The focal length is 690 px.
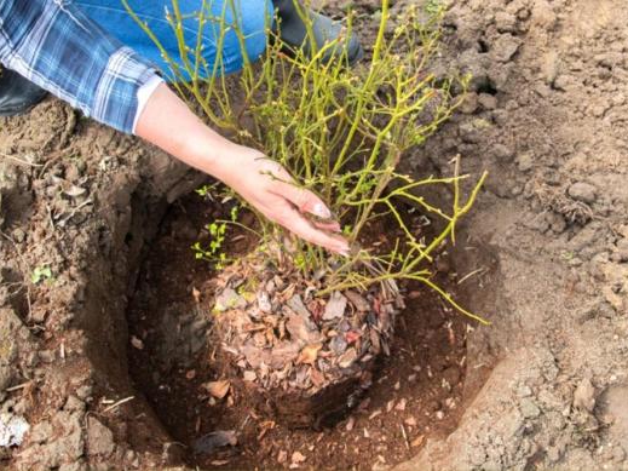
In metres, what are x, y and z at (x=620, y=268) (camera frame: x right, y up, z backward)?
(0.87, -0.09, -2.02)

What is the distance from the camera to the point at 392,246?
93.4 inches

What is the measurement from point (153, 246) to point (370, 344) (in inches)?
33.3

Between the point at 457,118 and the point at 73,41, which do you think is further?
the point at 457,118

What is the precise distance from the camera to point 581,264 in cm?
205

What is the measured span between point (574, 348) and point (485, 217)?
469 mm

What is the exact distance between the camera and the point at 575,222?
2103mm

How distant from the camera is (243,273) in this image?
2.16 metres

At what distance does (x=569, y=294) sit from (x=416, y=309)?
48cm

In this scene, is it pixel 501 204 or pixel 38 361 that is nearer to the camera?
pixel 38 361

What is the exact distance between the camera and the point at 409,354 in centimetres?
222

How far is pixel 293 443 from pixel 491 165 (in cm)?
106

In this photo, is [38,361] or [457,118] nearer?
[38,361]

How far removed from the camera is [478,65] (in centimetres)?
227

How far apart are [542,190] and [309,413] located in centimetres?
98

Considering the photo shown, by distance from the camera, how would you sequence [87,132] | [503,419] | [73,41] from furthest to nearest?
[87,132] > [503,419] > [73,41]

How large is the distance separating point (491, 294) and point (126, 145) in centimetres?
123

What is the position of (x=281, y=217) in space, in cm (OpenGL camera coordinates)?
(-7, 4, -156)

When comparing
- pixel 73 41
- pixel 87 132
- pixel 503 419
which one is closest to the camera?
pixel 73 41

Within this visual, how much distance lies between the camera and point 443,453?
6.12 feet

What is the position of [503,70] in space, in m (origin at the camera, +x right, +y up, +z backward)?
(0.62, 0.53, -2.27)

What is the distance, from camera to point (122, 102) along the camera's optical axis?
1537mm

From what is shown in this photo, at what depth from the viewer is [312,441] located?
211 cm
